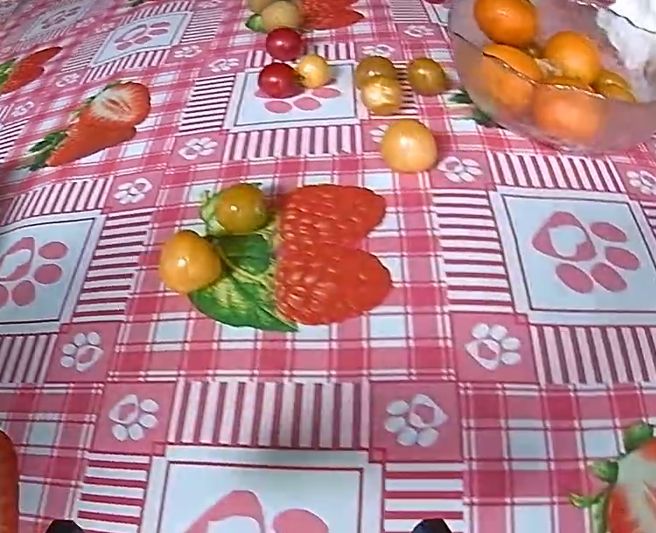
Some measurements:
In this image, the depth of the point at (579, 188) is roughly 23.3 cm.
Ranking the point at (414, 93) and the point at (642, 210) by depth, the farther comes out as the point at (414, 93).
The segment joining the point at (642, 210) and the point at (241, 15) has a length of 31.2 cm.
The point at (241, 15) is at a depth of 38.8 cm.
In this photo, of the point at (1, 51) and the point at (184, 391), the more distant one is the point at (1, 51).
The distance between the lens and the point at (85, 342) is 20.0 cm.
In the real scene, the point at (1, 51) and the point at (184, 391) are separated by 47.7 cm, point to point.
